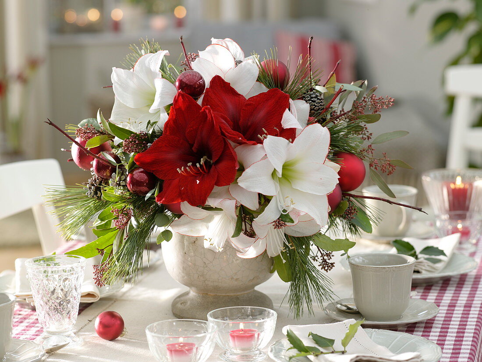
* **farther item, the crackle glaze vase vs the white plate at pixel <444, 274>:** the white plate
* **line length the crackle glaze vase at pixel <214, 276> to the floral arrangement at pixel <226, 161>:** 22 cm
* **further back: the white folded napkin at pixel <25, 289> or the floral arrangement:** the white folded napkin
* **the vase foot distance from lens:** 145 cm
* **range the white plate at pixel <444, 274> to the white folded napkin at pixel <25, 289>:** 70 cm
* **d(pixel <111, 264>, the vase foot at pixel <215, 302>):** 18 cm
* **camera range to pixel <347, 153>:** 139 cm
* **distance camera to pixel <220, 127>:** 128 cm
